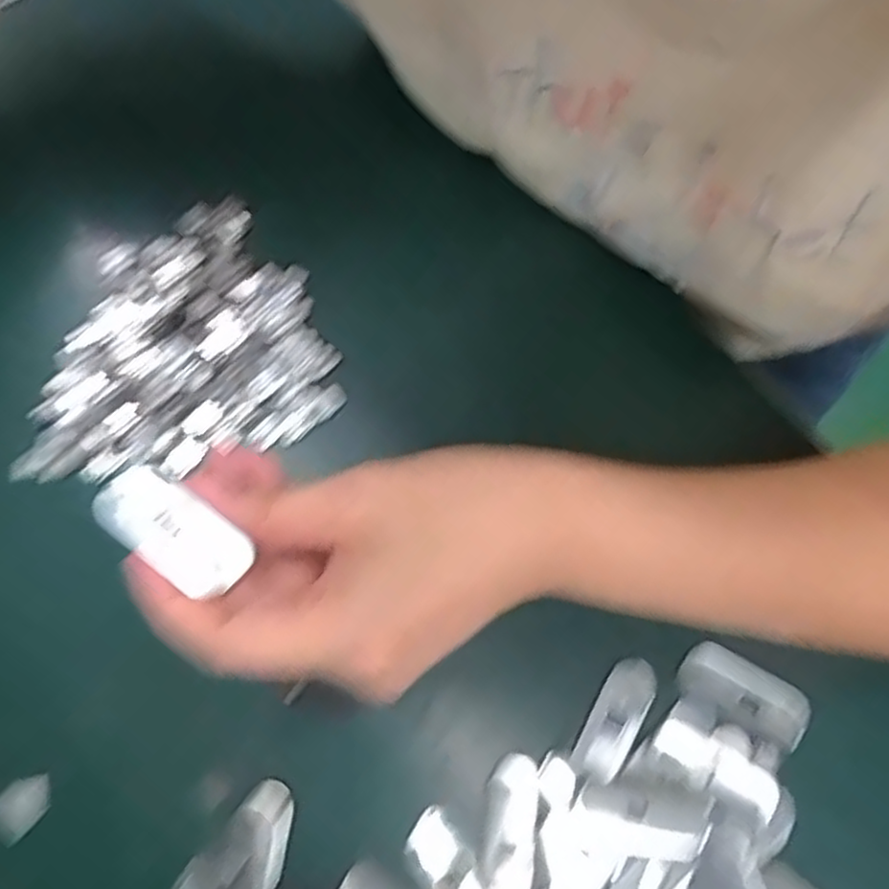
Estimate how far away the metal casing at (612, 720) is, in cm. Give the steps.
Endpoints: (643, 659), (588, 778)
Physical size ≈ 5.0 cm
Size in the image = √((643 − 588)² + (778 − 659)²) = 131 px
Focal length ≈ 740 px
Distance = focal length × physical size ÷ size in the image = 740 × 5.0 ÷ 131 = 28.2 cm
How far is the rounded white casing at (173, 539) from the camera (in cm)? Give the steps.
Endpoints: (110, 480), (237, 583)
Physical size ≈ 5.1 cm
Size in the image = √((237 − 110)² + (583 − 480)²) = 164 px
Distance = focal length × physical size ÷ size in the image = 740 × 5.1 ÷ 164 = 23.0 cm
